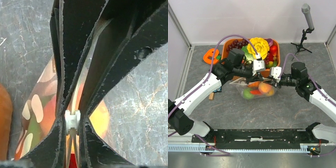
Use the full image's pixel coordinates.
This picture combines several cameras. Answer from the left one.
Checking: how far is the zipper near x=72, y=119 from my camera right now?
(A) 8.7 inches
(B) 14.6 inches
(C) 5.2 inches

(C)

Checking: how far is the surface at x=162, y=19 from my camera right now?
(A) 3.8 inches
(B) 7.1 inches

(A)

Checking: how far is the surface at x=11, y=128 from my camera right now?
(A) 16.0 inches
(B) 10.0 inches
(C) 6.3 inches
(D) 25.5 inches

(A)

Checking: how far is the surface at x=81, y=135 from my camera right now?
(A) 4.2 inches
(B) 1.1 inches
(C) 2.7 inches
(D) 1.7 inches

(A)

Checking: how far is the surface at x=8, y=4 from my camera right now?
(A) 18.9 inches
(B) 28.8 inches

(A)

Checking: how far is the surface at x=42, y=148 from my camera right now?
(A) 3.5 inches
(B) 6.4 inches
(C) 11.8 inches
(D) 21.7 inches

(A)

